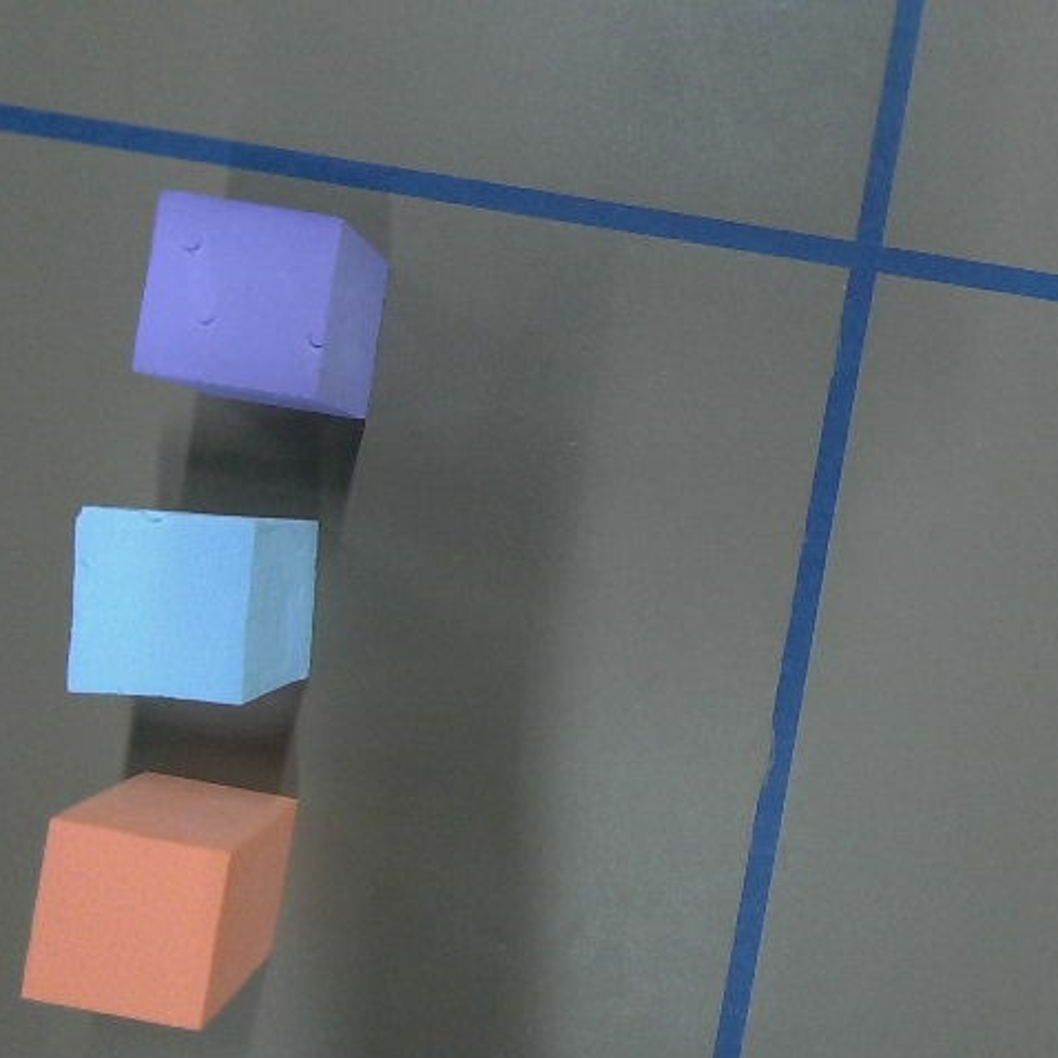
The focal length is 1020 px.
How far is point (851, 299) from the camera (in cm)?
39.1
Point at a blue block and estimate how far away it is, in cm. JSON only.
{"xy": [189, 600], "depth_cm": 31.1}
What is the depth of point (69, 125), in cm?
39.2
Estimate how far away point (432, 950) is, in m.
0.394
